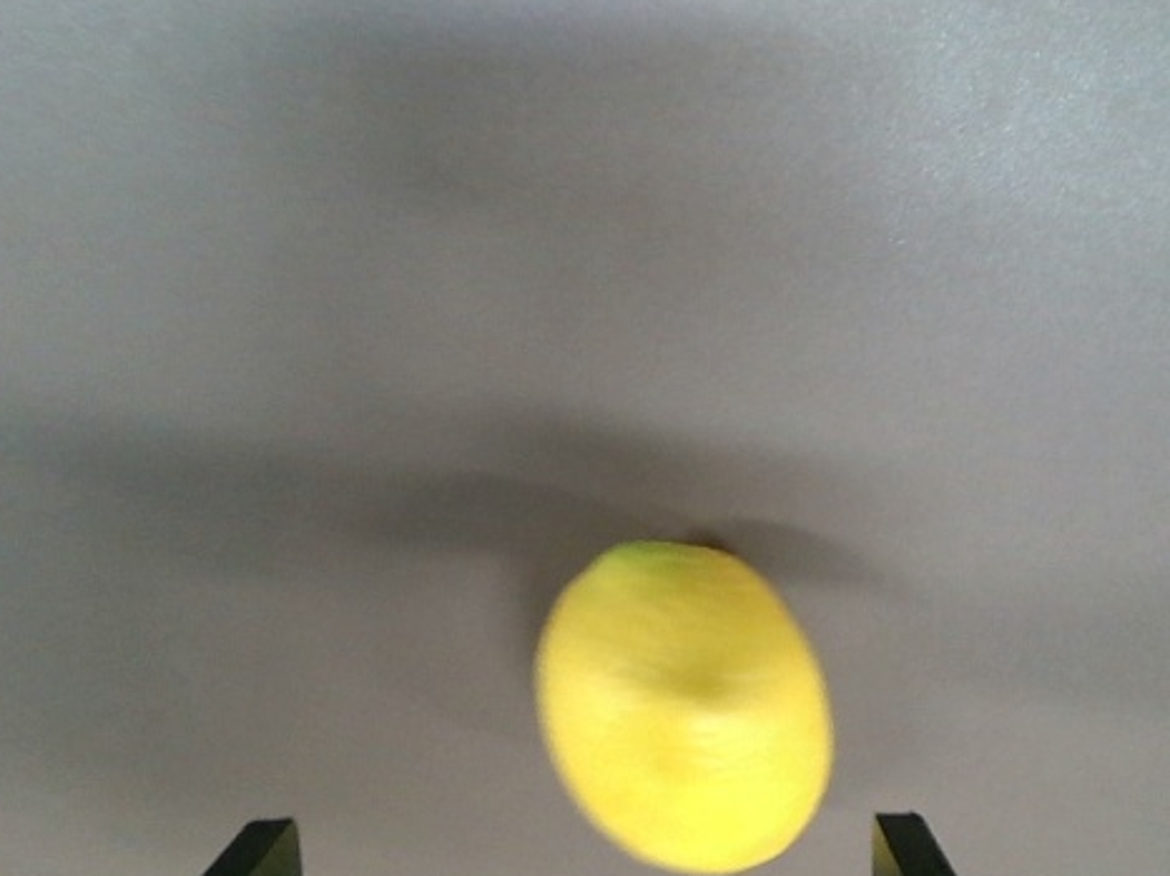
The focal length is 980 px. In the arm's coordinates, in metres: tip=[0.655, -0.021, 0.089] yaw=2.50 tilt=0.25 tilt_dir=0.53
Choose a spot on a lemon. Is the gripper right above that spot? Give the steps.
Lemon: at (686, 706)
Going straight down, the gripper lands at: (613, 724)
Error right in the image ≈ 0.015 m
Error up in the image ≈ 0.005 m
Image right, in the arm's axes = (cos(yaw), sin(yaw)) = (cos(2.50), sin(2.50)) = (-0.801, 0.598)
Image up, in the arm's axes = (-sin(yaw), cos(yaw)) = (-0.598, -0.801)
Move = error right * image right + error up * image up = 0.015 * (-0.801, 0.598) + 0.005 * (-0.598, -0.801) = (-0.015, 0.005) m
New position = tip + move = (0.655, -0.021) + (-0.015, 0.005) = (0.640, -0.016) m
Distance to move = sqrt((-0.015)^2 + 0.005^2) = 0.016 m
Lined up (within 0.02 m)? 0.016 < 0.02, so yes
